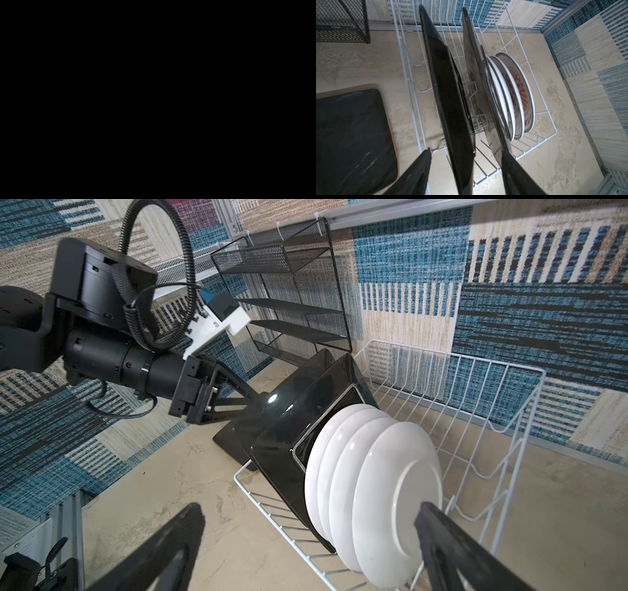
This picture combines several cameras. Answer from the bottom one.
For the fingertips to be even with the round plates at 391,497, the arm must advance 11cm.
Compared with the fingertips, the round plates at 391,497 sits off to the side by 9cm to the right.
